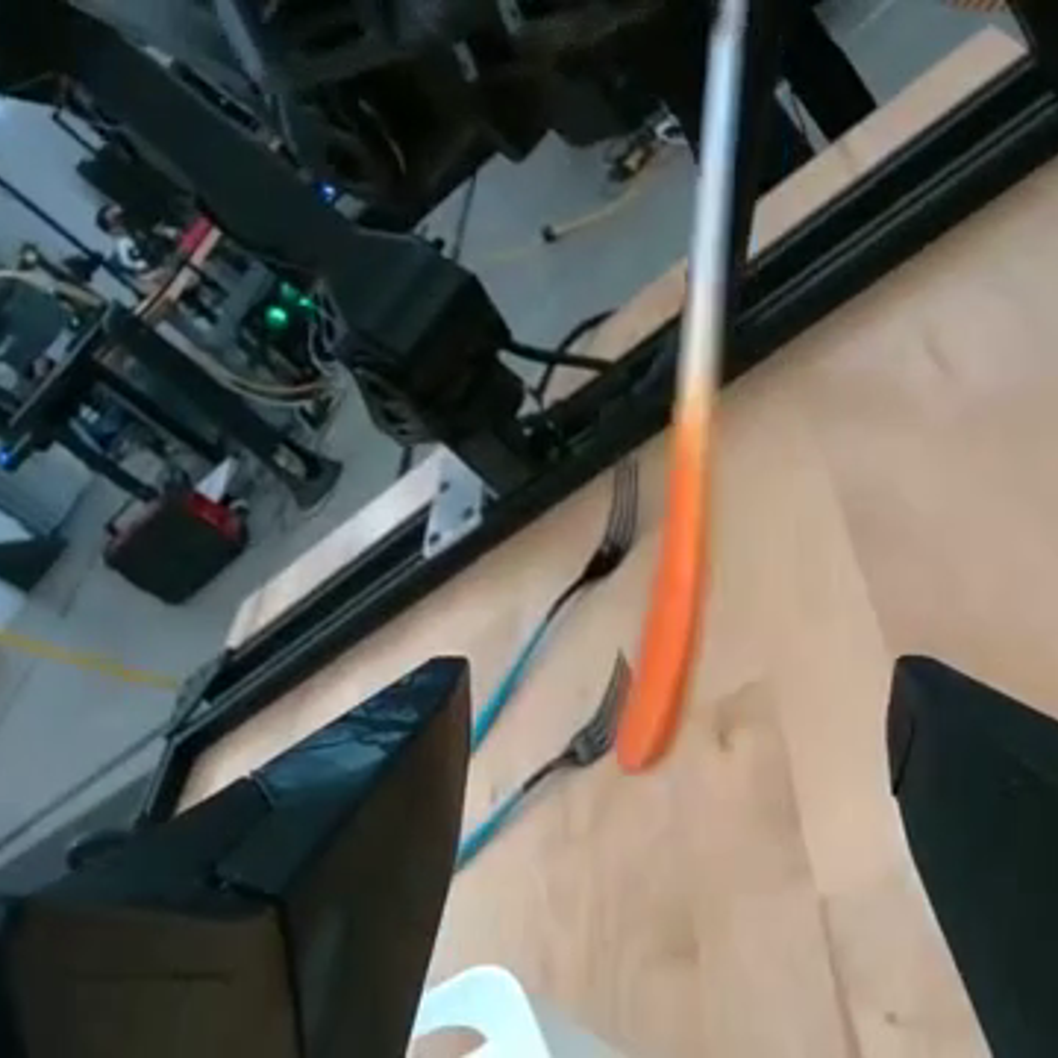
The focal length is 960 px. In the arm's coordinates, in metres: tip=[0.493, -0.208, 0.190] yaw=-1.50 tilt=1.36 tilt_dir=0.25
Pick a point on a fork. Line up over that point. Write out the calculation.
Fork: pixel (589, 745)
Going straight down, the gripper lands: right of the image
Error right in the image ≈ -0.164 m
Error up in the image ≈ 0.208 m
Image right, in the arm's axes = (cos(yaw), sin(yaw)) = (cos(-1.50), sin(-1.50)) = (0.071, -0.997)
Image up, in the arm's axes = (-sin(yaw), cos(yaw)) = (0.997, 0.071)
Move = error right · image right + error up · image up = -0.164 · (0.071, -0.997) + 0.208 · (0.997, 0.071) = (0.196, 0.178) m
New position = tip + move = (0.493, -0.208) + (0.196, 0.178) = (0.689, -0.030) m
Distance to move = √(0.196² + 0.178²) = 0.265 m
Lined up before moving (within 0.02 m)? 0.265 ≥ 0.02, so no
